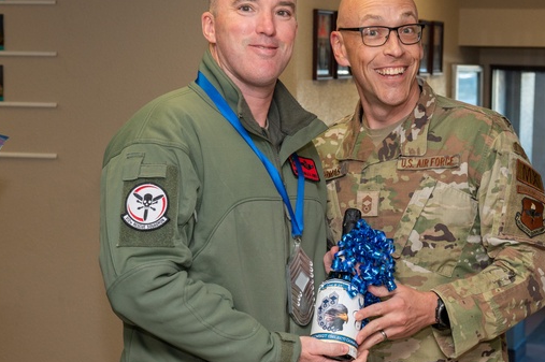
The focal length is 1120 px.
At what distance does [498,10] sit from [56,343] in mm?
4193

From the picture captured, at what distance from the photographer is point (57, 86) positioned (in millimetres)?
5798

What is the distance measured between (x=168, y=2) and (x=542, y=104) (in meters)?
4.17

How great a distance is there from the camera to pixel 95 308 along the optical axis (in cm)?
579

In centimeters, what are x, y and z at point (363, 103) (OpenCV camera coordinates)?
(22, -19, 276)

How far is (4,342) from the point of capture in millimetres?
5982

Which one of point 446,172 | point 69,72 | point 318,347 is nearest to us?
point 318,347

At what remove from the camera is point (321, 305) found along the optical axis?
222 cm

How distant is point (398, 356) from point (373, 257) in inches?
15.4

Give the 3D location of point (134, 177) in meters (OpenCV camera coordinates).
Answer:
(-0.26, -0.01, 2.15)

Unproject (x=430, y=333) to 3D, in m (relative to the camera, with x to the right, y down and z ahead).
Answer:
(0.36, 0.35, 2.54)

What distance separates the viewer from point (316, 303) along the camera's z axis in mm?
2253

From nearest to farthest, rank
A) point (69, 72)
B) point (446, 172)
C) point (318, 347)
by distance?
point (318, 347) → point (446, 172) → point (69, 72)

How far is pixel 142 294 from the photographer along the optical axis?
2.09 meters

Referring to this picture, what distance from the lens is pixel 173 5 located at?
559cm

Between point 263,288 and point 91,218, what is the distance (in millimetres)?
3629

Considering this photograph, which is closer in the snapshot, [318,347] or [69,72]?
[318,347]

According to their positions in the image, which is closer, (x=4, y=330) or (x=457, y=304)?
(x=457, y=304)

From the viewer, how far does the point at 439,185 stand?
2600 mm

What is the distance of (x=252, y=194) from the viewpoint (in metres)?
2.27

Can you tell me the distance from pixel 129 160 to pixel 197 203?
6.3 inches

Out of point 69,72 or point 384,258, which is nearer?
point 384,258
